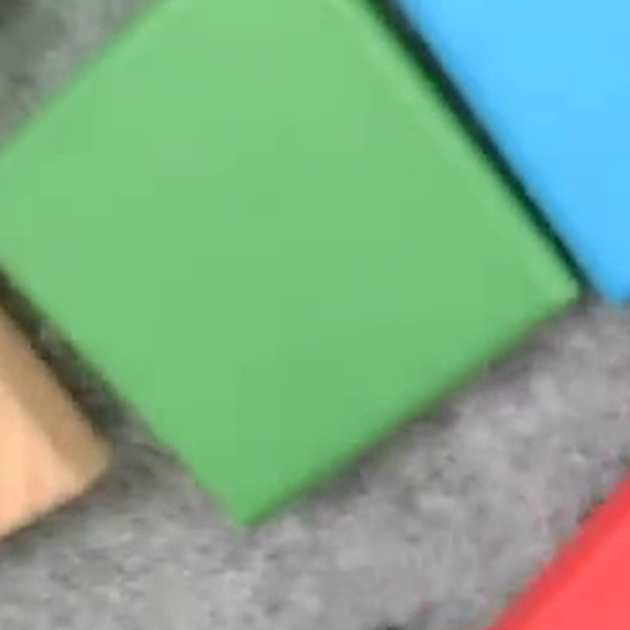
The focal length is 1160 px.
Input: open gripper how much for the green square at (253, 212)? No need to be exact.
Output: 4 centimeters.
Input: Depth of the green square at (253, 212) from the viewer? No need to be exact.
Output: 9 centimeters.
